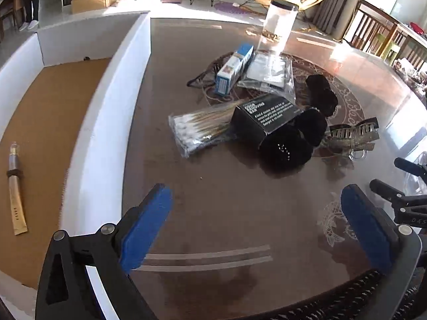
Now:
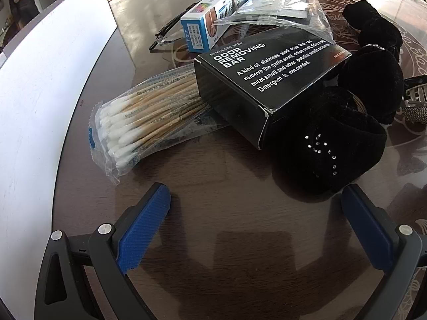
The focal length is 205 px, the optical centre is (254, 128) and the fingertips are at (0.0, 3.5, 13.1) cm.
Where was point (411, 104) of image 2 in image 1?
[332, 138]
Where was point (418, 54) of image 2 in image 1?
[352, 109]
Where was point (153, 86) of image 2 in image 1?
[205, 112]
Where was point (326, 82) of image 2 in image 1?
[288, 123]
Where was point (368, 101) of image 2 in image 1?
[306, 134]
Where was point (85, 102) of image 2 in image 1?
[143, 108]
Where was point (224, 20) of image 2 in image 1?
[242, 83]
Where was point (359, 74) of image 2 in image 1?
[306, 123]
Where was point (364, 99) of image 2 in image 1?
[304, 133]
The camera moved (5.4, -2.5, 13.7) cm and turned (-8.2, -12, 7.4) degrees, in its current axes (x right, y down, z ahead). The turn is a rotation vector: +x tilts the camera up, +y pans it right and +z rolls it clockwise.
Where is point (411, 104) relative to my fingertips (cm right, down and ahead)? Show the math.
Match in image 1: (332, 138)
Lens distortion: too large to triangulate
Estimated depth ≈ 11.7 cm
Right of the camera ≈ 11.5 cm
Down from the camera ≈ -1.7 cm
Offset = (right, down, depth) − fingertips = (11.5, -1.7, 11.7) − (0.0, 3.5, 13.1) = (11.5, -5.2, -1.4) cm
Would closing now pinch that exact spot? no
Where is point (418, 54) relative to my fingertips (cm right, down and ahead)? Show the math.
Match in image 1: (352, 109)
Lens distortion: too large to triangulate
Estimated depth ≈ 19.1 cm
Right of the camera ≈ 21.5 cm
Down from the camera ≈ -9.6 cm
Offset = (right, down, depth) − fingertips = (21.5, -9.6, 19.1) − (0.0, 3.5, 13.1) = (21.5, -13.1, 6.0) cm
Would closing now pinch that exact spot? no
